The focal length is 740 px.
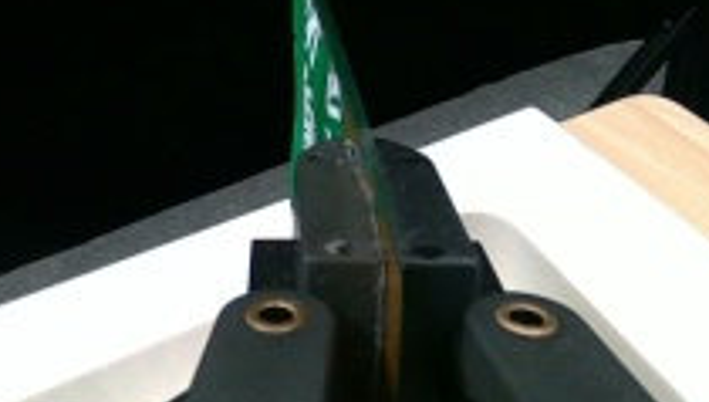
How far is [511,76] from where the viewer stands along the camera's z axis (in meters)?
1.391

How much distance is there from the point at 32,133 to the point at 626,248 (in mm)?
870

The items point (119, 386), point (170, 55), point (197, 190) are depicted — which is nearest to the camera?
point (119, 386)

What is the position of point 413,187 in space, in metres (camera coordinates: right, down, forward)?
(0.008, -0.002, 0.098)

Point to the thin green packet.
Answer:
(305, 42)

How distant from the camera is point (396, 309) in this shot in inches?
3.12

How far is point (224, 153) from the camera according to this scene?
3.912ft

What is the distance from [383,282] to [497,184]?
41.2cm

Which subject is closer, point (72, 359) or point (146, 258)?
point (72, 359)

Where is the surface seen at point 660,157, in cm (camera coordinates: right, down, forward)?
(20.7, -3.1, 52.2)

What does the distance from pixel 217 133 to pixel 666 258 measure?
841mm

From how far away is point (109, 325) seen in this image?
415 mm

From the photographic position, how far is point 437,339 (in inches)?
3.17

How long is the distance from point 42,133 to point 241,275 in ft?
2.405

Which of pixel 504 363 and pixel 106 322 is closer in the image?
pixel 504 363

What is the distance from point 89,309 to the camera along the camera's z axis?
1.391 ft

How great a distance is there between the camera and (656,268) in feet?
1.391

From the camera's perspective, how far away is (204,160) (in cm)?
118.6
